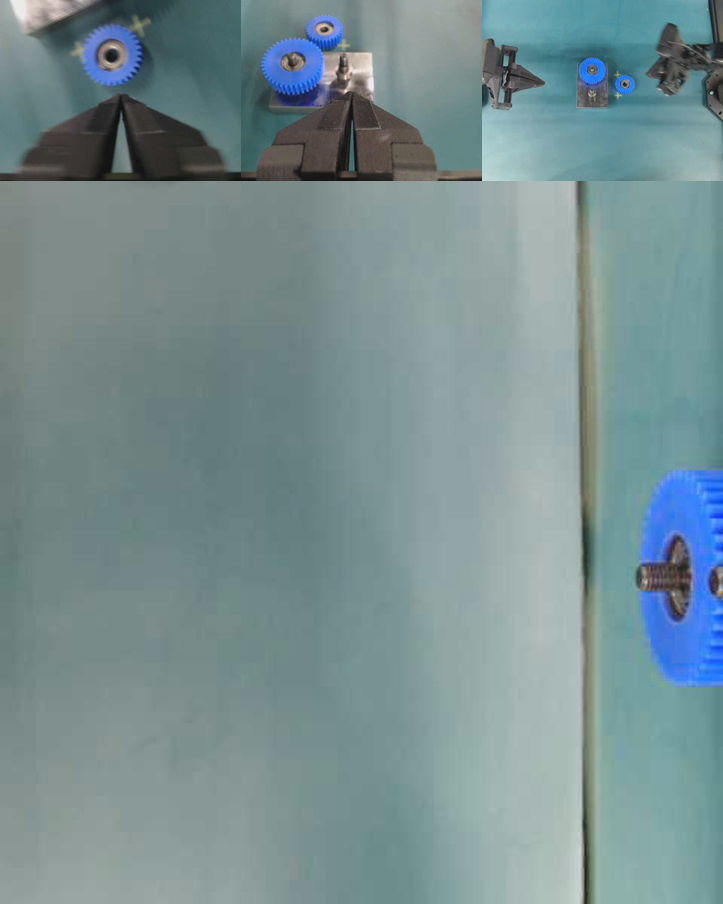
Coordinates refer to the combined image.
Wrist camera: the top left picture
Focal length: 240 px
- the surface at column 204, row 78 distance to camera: 10in
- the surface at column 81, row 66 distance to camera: 11in
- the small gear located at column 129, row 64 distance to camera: 10in
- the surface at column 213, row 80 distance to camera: 10in
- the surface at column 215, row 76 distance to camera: 10in
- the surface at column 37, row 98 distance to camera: 11in
